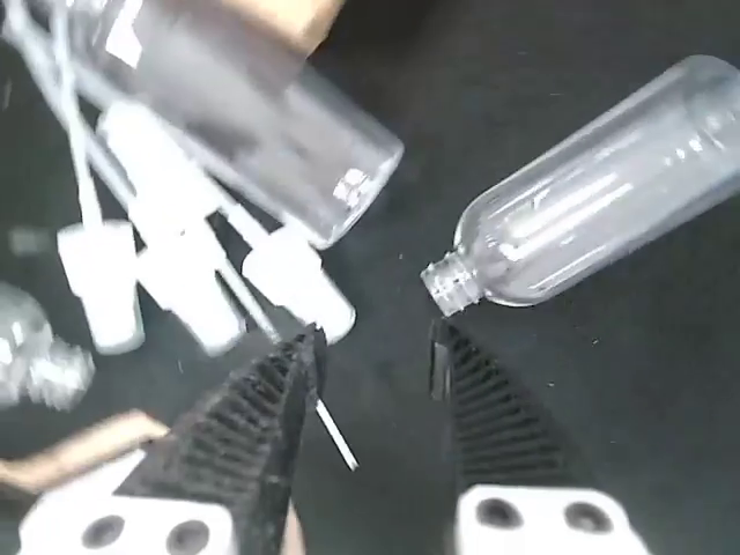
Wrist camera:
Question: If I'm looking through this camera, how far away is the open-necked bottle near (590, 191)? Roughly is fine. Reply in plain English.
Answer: The open-necked bottle near (590, 191) has a depth from the camera of 17 centimetres.

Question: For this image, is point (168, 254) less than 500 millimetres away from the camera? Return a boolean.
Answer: True

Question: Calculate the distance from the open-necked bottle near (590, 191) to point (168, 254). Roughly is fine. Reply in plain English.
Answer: The open-necked bottle near (590, 191) and point (168, 254) sit about 15 centimetres from each other.

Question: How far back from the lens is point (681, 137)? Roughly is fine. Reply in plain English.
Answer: Point (681, 137) has a depth from the camera of 16 centimetres.

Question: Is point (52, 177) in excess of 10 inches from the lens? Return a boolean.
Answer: False

